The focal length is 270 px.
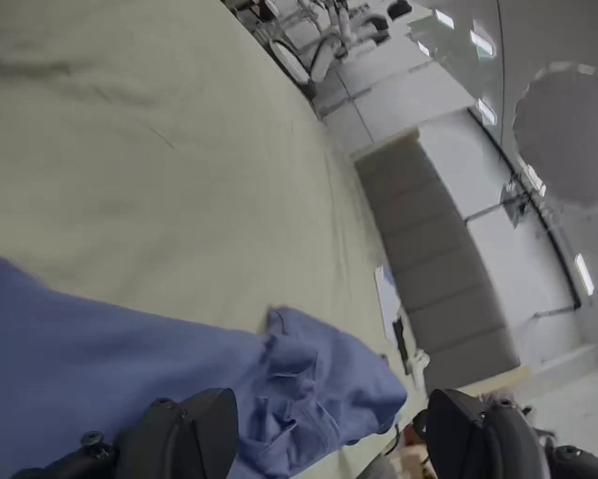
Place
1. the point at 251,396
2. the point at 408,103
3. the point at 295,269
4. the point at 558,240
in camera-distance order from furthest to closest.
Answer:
1. the point at 558,240
2. the point at 408,103
3. the point at 295,269
4. the point at 251,396

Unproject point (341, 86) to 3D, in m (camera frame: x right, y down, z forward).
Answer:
(0.534, -2.207, 3.442)

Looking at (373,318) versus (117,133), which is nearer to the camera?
(117,133)

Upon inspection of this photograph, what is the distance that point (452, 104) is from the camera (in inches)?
92.27

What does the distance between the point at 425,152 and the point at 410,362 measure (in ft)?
3.025

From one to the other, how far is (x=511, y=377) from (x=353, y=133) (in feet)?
9.538

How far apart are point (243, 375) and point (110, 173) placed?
0.184 meters

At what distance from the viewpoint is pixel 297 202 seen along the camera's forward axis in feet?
1.543

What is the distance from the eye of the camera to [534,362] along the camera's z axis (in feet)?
12.774

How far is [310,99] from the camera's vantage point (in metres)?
2.503

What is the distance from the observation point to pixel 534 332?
4117 mm

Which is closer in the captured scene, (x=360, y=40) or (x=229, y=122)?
(x=229, y=122)

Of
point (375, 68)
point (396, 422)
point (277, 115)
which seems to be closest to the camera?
point (396, 422)

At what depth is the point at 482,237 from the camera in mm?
5479

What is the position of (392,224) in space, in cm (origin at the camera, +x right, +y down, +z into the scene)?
(38.4, -6.9, 106.5)

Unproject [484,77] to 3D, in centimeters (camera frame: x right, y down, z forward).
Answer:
(563.6, -548.3, 627.1)

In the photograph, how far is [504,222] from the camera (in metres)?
5.233

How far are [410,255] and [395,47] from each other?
383.2 centimetres

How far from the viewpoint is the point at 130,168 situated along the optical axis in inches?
7.43

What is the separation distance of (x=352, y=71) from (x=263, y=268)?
13.509 feet

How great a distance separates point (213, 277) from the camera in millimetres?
226

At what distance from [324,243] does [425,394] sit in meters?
0.667
